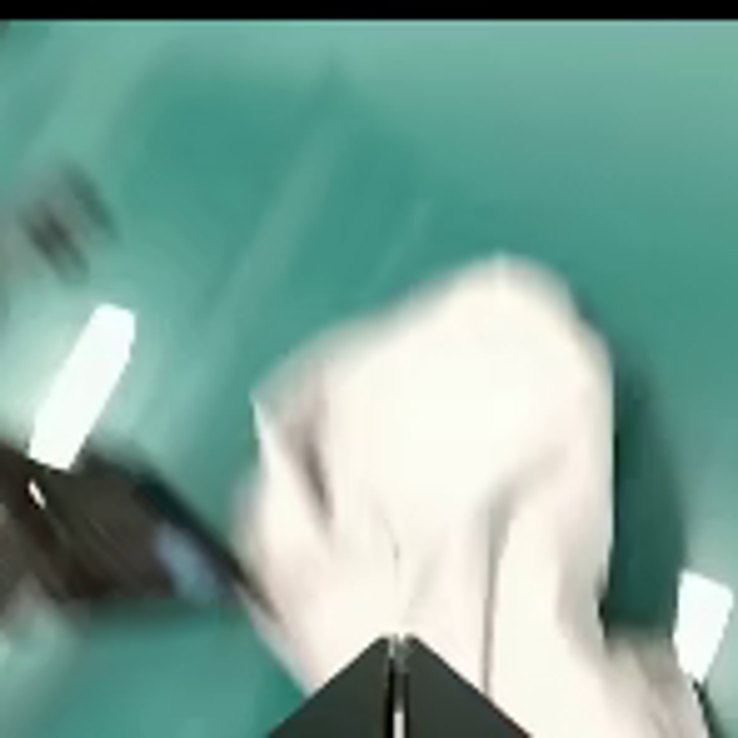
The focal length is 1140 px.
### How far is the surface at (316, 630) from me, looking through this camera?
0.500m, roughly.

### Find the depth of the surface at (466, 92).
Close to 0.629m.

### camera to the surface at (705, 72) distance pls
It's roughly 0.564m from the lens.

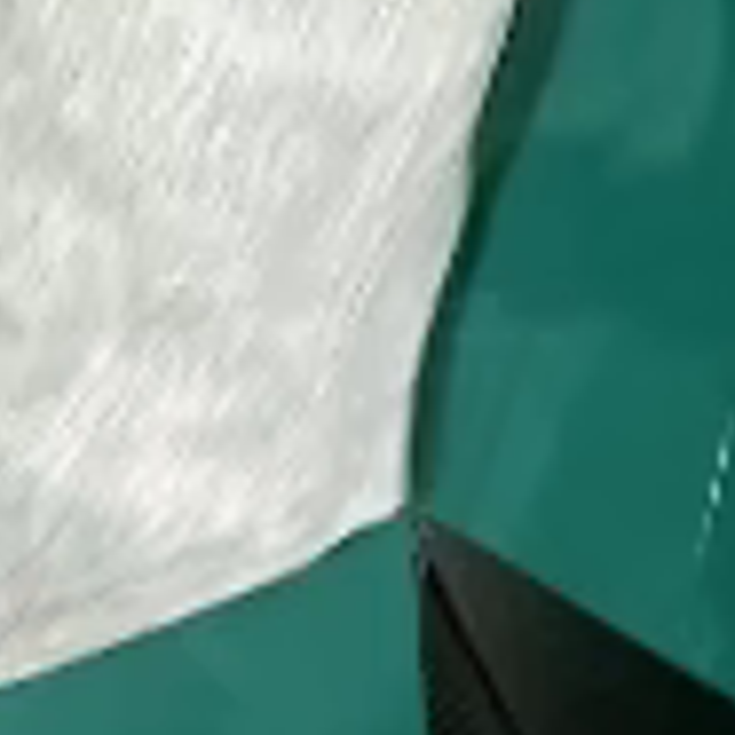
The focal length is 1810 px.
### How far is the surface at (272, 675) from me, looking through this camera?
0.367m, roughly.

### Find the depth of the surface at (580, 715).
Close to 0.127m.

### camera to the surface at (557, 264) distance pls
It's roughly 0.327m from the lens.

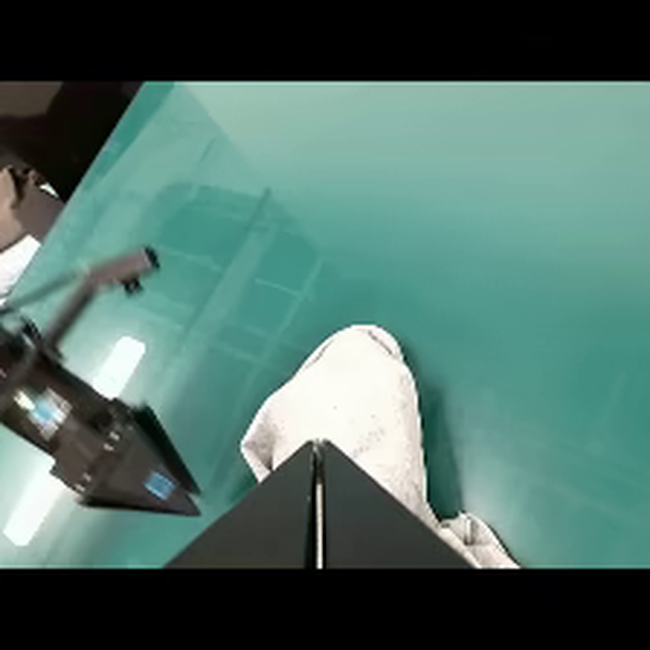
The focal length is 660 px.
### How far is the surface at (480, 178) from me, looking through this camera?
0.611m, roughly.

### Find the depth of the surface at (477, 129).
Close to 0.637m.

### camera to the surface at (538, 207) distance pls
It's roughly 0.567m from the lens.

